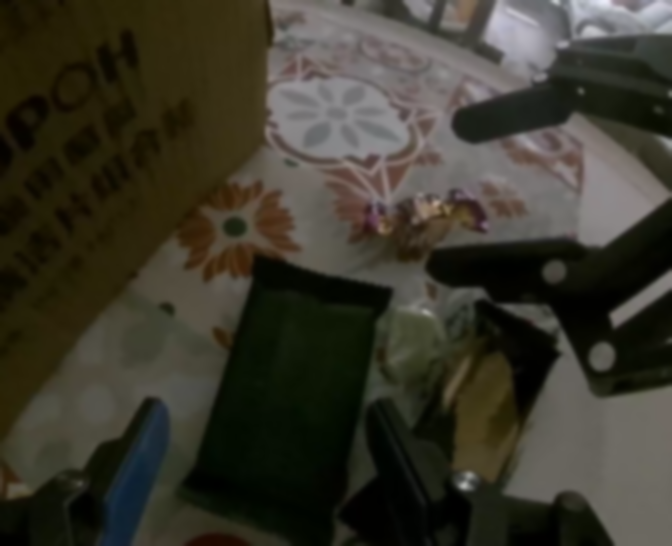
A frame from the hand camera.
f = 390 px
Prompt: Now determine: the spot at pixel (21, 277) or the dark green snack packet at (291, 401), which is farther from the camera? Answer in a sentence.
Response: The dark green snack packet at (291, 401) is the farther one.

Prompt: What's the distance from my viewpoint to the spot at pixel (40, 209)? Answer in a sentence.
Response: It's roughly 0.078 metres from the lens.

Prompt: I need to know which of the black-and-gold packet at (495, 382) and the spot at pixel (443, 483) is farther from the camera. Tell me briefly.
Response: Probably the black-and-gold packet at (495, 382).

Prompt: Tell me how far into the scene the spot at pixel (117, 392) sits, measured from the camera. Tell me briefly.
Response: 0.120 metres or so.

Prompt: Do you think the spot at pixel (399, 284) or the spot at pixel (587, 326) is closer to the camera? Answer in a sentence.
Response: The spot at pixel (587, 326) is closest.

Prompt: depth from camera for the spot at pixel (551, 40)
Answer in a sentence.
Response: It's roughly 2.045 metres from the lens.

